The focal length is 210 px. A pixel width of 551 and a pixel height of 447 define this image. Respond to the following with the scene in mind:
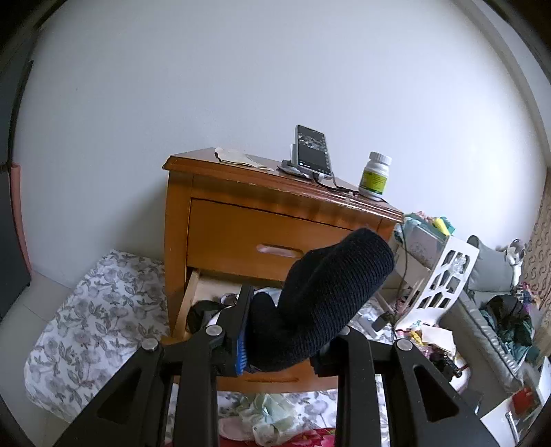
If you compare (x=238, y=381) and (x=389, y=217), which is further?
(x=389, y=217)

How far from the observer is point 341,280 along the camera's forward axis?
7.1 cm

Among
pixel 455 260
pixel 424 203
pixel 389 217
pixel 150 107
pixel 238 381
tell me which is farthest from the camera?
pixel 424 203

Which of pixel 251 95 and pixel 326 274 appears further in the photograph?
pixel 251 95

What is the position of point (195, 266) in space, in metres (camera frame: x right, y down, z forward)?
(-0.164, 0.063, 0.414)

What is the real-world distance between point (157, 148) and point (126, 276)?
48.7 cm

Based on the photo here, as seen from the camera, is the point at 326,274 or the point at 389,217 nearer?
the point at 326,274

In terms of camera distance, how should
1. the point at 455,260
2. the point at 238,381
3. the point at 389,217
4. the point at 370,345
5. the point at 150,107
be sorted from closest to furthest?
the point at 370,345 < the point at 238,381 < the point at 389,217 < the point at 150,107 < the point at 455,260

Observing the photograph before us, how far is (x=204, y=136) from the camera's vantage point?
0.636 meters

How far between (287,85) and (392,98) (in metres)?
0.428

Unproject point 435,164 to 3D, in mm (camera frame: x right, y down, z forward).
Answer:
(753, -338, 739)

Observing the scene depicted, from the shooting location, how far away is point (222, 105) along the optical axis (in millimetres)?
598

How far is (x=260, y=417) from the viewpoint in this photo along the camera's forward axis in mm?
321

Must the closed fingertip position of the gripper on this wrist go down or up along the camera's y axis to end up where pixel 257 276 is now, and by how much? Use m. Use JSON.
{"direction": "down", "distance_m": 0.050}

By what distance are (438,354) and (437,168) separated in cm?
84.0

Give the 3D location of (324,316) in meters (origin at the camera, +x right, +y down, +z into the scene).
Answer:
(0.018, 0.030, 0.072)

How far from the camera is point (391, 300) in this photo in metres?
1.002

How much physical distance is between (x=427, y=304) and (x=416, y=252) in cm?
25.5

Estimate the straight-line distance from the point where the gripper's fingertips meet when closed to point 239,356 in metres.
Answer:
0.059

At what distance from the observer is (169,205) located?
13.60 inches

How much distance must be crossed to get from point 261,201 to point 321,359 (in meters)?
0.316

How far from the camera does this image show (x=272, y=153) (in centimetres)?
68.8

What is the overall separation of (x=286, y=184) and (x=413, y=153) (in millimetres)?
745

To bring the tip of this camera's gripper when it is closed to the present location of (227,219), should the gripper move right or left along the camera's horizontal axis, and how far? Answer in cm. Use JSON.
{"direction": "left", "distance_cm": 8.6}

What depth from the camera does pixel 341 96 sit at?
613 mm

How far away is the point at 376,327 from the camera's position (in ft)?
2.262

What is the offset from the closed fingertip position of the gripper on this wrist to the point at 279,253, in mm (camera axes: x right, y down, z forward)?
(10, 0, 296)
